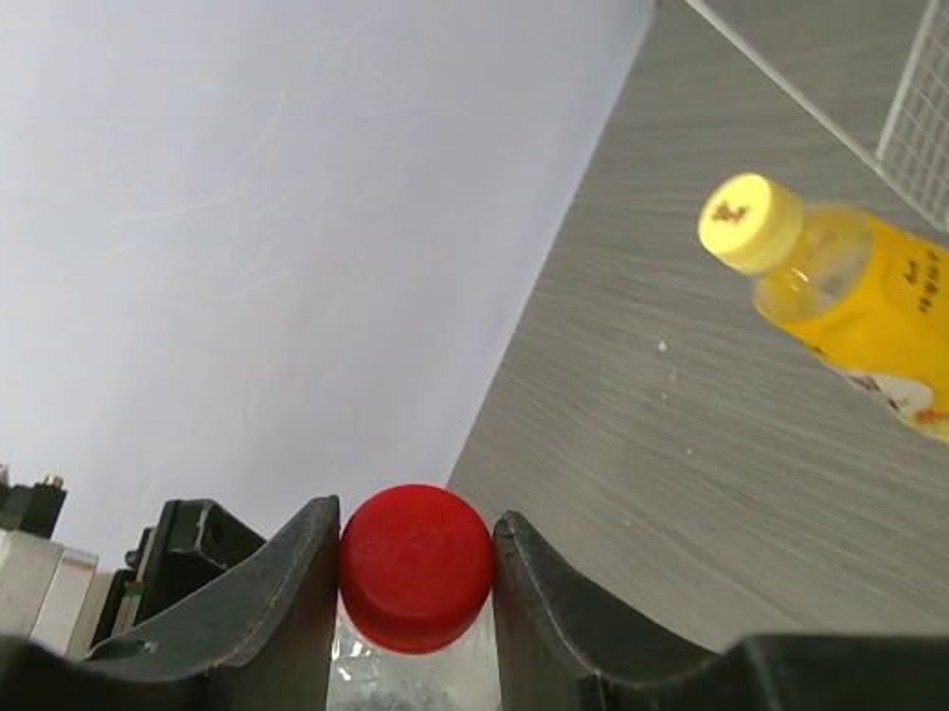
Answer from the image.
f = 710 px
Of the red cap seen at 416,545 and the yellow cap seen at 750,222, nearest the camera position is the red cap.
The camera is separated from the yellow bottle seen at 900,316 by 25.5 cm.
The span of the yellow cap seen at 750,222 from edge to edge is 3.3 cm.
